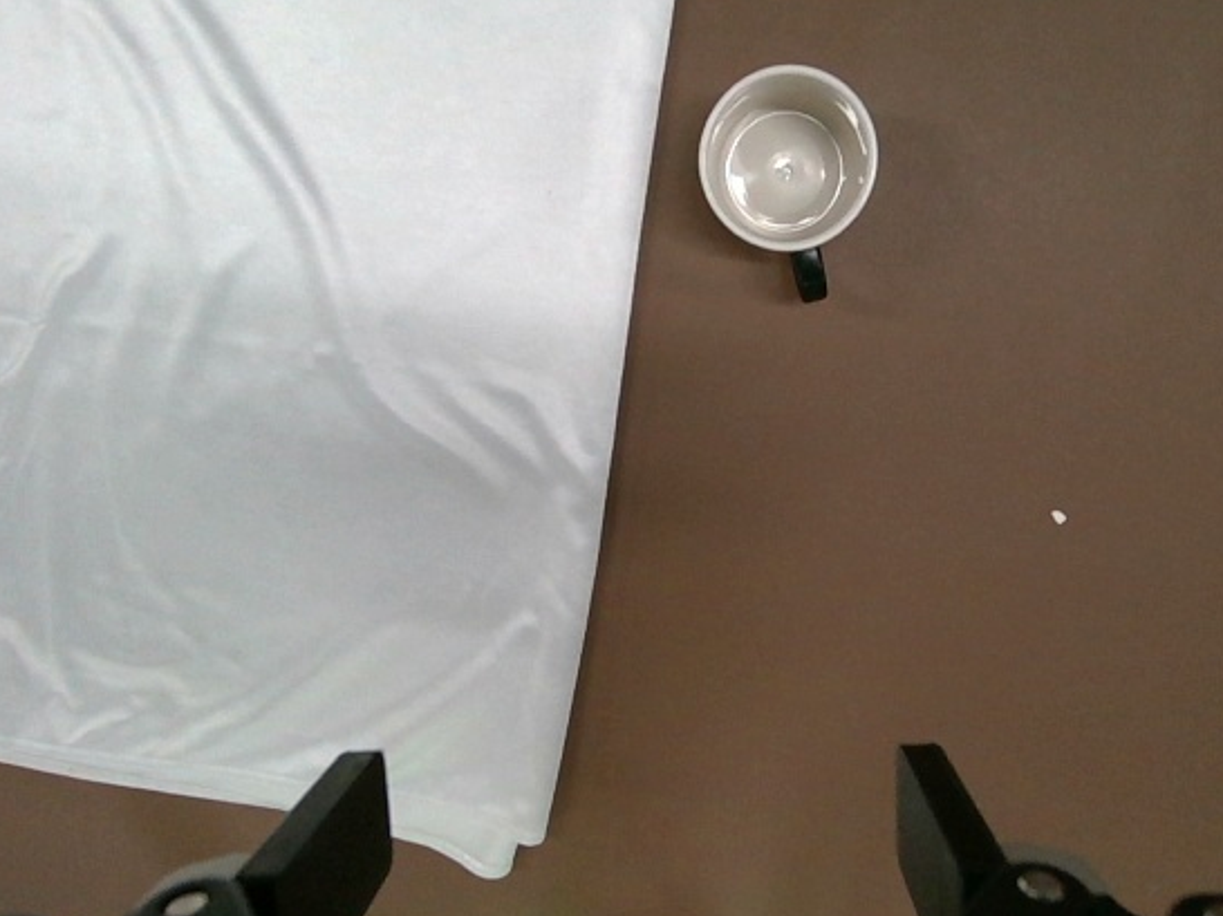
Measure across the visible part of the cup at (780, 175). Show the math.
True size ≈ 10.4 cm
Edges: (751, 243), (825, 73)
Size in pixels = √((825 − 751)² + (243 − 73)²) = 185 px
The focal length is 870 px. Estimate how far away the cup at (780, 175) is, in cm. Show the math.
Distance from the camera = focal length × true size / size in pixels = 870 × 10.4 / 185 = 48.9 cm
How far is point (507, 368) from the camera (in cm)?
58.0
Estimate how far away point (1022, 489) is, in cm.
57.0
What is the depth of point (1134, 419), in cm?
55.3
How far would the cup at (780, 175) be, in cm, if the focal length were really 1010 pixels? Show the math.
Distance from the camera = focal length × true size / size in pixels = 1010 × 10.4 / 185 = 56.8 cm
